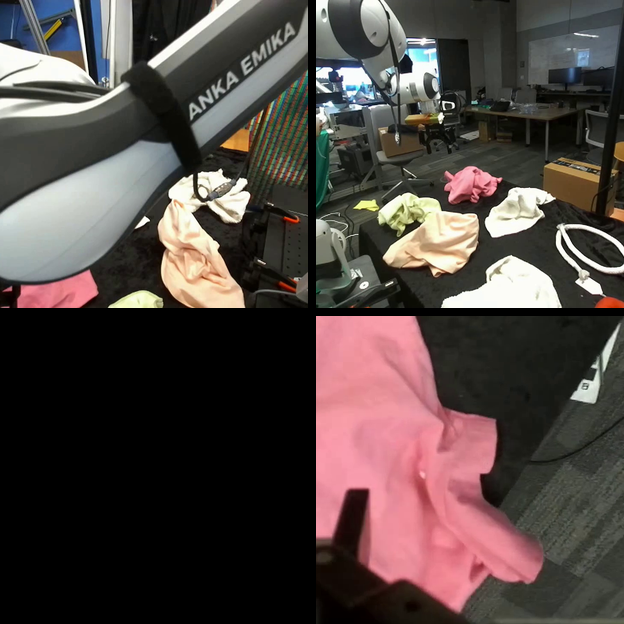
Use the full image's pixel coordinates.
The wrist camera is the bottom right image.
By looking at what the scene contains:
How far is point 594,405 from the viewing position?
133.0 centimetres

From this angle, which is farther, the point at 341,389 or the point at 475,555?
the point at 475,555

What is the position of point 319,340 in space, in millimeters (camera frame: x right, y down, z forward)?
(-82, -70, 266)

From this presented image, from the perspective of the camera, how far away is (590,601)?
62.45 inches

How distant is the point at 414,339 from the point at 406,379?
0.027 m

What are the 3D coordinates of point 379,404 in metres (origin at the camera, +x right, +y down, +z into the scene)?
(-0.051, -0.036, 0.279)

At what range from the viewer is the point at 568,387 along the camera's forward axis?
335mm

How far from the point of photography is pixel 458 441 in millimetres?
318

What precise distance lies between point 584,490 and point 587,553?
0.200 m

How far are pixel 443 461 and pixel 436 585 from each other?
9.6cm

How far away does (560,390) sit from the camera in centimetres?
33.5

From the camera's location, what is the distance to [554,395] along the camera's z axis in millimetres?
337

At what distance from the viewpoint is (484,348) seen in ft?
1.056

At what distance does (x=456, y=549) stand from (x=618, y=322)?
178 mm

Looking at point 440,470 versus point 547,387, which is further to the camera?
point 547,387

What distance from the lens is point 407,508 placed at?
325 mm

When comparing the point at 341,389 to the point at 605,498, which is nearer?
the point at 341,389
